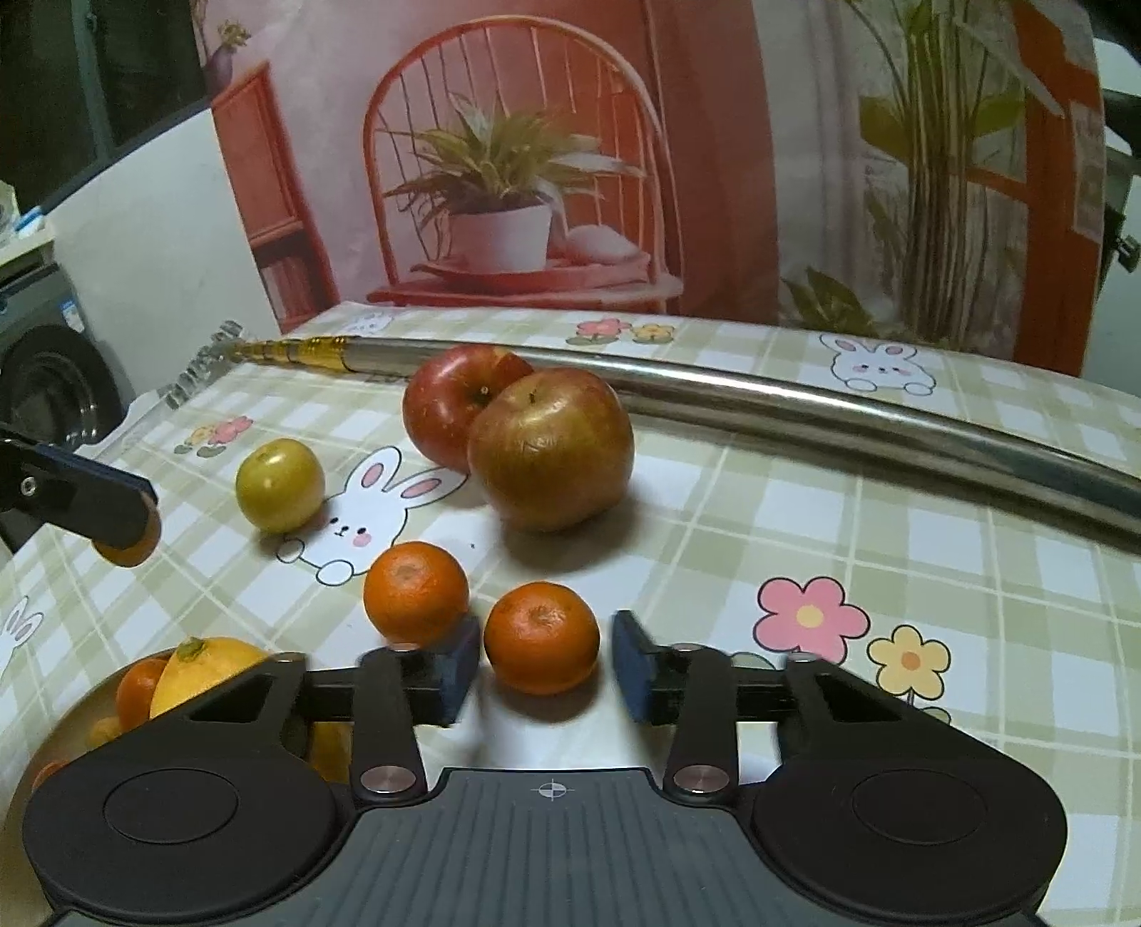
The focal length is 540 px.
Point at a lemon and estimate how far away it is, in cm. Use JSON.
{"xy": [204, 667], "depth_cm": 10.8}
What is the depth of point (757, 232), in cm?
47.9
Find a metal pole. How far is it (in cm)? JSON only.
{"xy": [821, 421], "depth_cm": 21.4}
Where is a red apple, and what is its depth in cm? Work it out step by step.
Pixel: (457, 406)
Edges: (422, 453), (490, 345)
Span in the image = sqrt((490 - 422)^2 + (453 - 345)^2) = 128 px
Real span: about 5.9 cm
Depth = focal length * real span / span in the image = 540 * 5.9 / 128 = 24.9 cm
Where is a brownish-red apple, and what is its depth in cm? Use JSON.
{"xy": [553, 448], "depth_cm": 18.9}
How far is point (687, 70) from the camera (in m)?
0.39
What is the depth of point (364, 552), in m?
0.23
